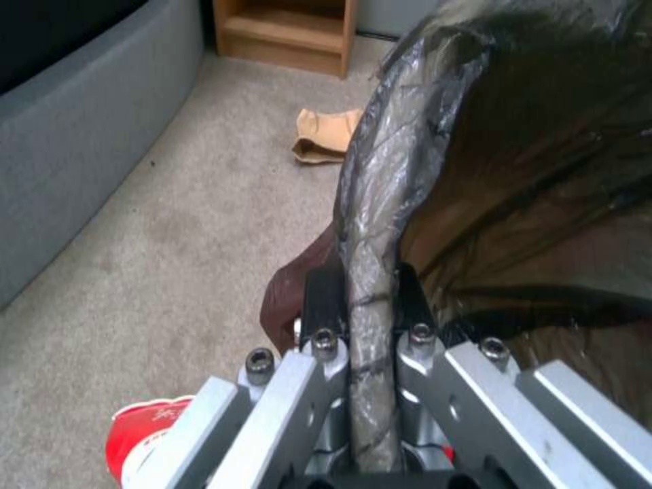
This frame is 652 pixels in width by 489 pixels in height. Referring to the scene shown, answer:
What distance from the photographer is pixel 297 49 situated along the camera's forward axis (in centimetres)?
100.9

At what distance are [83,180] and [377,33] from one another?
1059mm

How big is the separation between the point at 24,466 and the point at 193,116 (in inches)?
23.83

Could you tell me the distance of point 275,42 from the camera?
3.314ft

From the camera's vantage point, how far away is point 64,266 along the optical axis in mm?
513

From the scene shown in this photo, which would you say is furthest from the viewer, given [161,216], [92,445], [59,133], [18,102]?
[161,216]

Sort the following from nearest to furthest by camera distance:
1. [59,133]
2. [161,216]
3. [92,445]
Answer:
1. [92,445]
2. [59,133]
3. [161,216]

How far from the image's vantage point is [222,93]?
88.2 centimetres

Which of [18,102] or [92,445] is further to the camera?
[18,102]

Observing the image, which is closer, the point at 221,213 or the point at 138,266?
the point at 138,266

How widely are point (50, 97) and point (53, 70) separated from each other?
0.036 m

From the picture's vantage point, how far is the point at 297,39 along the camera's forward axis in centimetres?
99.7

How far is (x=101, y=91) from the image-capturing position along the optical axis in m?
0.552

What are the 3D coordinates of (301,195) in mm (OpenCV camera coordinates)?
(-48, -80, 676)

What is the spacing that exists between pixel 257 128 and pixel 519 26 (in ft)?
2.420

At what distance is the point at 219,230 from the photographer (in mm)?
595

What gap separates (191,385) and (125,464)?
0.108 meters

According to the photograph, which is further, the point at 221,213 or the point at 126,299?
the point at 221,213

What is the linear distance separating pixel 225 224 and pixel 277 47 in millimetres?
594

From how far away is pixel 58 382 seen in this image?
41.3cm

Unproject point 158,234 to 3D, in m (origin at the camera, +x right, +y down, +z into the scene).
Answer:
(-0.288, -0.018, 0.574)

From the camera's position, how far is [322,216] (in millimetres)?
646

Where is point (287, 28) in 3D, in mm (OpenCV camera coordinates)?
(-119, -516, 1036)
